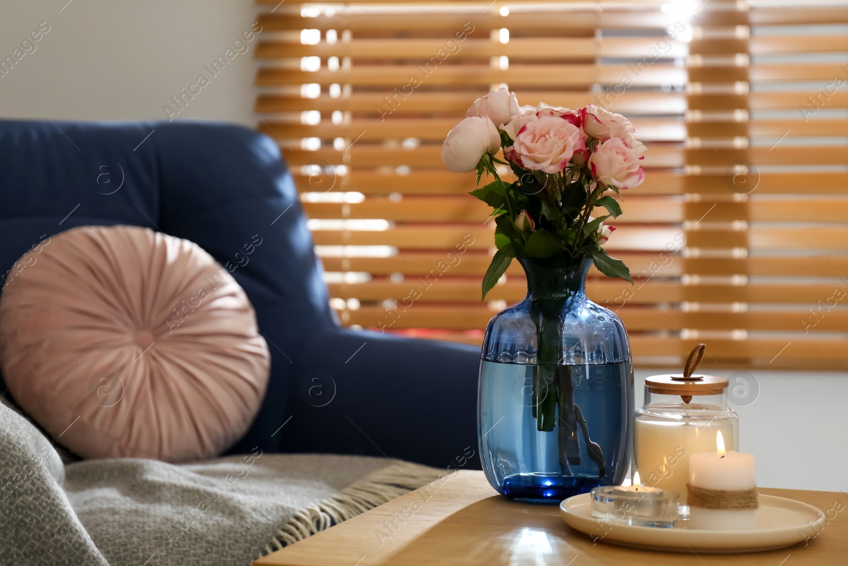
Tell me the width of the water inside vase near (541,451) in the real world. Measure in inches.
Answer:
4.9
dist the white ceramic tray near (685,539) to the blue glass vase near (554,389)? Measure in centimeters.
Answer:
18.3
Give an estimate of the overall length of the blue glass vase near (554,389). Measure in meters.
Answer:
0.206
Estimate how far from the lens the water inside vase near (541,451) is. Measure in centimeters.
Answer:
102.7
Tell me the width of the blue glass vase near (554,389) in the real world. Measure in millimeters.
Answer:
130
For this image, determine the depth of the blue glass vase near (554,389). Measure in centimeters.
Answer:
102.6
